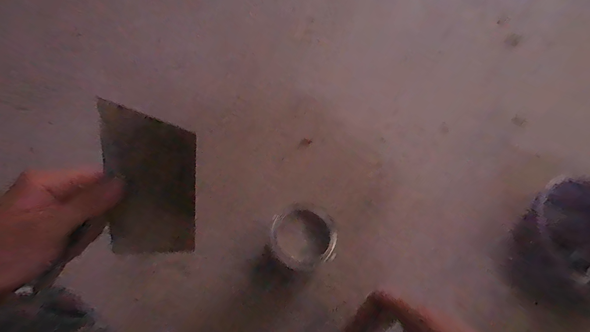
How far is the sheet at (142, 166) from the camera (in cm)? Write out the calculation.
Edge pixels: (123, 105), (123, 253)
Actual span ~ 13.4 cm
Span in the image = 253 - 105 = 148 px
Focal length ~ 280 px
Depth = focal length * actual span / span in the image = 280 * 13.4 / 148 = 25.4 cm
